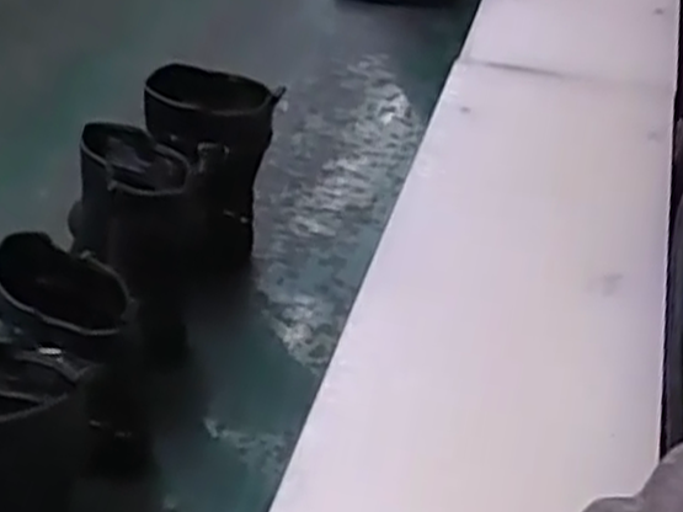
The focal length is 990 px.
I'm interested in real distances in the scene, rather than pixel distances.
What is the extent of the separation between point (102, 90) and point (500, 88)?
459mm

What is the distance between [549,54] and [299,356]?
56.6cm

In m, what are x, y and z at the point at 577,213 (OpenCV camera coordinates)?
(0.237, -0.043, 0.987)

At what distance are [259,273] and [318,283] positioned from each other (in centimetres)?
5.6

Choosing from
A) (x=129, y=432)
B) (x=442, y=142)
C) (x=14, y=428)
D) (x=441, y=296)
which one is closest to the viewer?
(x=14, y=428)

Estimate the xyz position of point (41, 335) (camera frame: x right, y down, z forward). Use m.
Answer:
(-0.184, 0.049, 0.604)

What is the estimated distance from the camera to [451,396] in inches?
37.13

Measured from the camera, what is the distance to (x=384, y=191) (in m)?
1.02

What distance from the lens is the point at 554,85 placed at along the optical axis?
3.684 feet

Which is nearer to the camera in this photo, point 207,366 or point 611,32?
point 207,366

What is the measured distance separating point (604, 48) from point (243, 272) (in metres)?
0.66

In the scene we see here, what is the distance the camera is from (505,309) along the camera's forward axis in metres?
0.95

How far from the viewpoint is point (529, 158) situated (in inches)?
40.88

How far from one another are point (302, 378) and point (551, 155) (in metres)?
0.37

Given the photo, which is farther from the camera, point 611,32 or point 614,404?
point 611,32

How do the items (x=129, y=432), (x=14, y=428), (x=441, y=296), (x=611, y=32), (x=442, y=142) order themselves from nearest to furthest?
(x=14, y=428)
(x=129, y=432)
(x=441, y=296)
(x=442, y=142)
(x=611, y=32)

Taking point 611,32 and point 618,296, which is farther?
point 611,32

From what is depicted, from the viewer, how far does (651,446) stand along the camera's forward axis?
3.178 feet

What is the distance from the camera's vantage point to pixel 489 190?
1.00m

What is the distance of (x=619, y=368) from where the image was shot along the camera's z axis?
3.147ft

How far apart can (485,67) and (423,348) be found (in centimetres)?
38.0

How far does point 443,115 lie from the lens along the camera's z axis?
41.52 inches

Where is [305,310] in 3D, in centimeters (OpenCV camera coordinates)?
(-3.1, 4.8, 86.6)
